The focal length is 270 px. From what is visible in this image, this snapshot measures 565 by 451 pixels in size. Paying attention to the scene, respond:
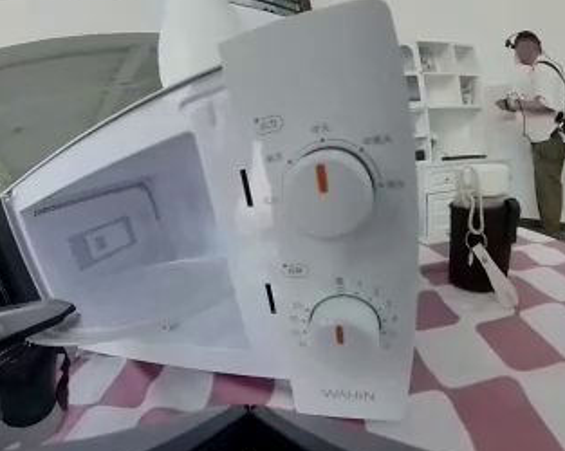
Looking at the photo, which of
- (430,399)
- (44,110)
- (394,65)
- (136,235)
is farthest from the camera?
(44,110)

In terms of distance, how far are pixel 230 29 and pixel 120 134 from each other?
144 millimetres

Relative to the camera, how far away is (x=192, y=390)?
23.2 cm

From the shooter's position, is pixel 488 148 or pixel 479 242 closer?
pixel 479 242

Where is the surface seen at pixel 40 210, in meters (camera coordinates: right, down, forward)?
(-0.300, -0.033, 0.273)

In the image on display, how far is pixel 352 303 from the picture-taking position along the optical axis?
5.40 inches

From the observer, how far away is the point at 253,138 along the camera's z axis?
0.425 ft

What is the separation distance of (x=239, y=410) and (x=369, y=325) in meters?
0.077

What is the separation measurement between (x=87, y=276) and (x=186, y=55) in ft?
1.105

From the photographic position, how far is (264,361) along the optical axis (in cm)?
20.9

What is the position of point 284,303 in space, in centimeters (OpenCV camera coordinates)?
(0.1, 4.5, 15.2)

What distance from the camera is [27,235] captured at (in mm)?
256

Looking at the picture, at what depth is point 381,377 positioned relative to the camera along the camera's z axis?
14.8 centimetres

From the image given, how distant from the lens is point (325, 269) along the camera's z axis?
139 millimetres

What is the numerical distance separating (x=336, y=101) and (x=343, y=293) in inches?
3.60

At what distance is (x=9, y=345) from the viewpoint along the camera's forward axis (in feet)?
0.443

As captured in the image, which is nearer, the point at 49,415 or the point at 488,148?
the point at 49,415

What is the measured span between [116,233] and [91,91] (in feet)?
9.990

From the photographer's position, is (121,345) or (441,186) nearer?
(121,345)

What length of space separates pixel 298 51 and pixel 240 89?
31mm

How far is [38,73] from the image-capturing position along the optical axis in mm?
1750

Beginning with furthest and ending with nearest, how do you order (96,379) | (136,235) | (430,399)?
(136,235), (96,379), (430,399)

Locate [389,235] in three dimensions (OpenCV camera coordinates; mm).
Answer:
(50, 4, 126)
